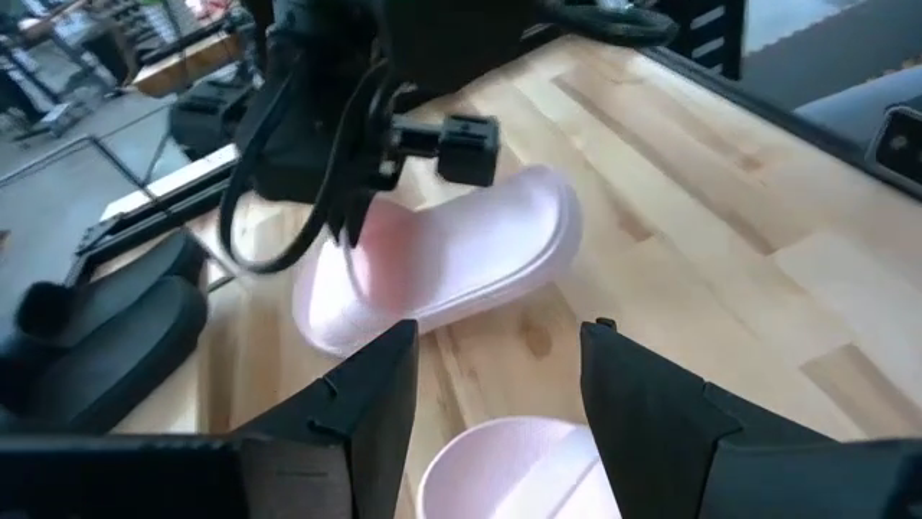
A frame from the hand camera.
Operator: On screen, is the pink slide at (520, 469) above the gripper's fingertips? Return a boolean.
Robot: False.
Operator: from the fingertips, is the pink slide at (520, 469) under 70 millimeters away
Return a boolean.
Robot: False
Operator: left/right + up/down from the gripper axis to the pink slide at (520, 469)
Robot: 1.9 centimeters right, 12.9 centimeters down.
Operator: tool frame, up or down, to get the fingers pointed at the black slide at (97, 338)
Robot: Down.
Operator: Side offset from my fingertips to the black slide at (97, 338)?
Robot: 30.3 centimeters left.
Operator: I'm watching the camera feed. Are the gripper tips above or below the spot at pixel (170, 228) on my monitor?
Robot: Below.
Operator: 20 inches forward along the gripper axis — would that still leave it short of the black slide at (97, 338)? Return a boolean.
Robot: False
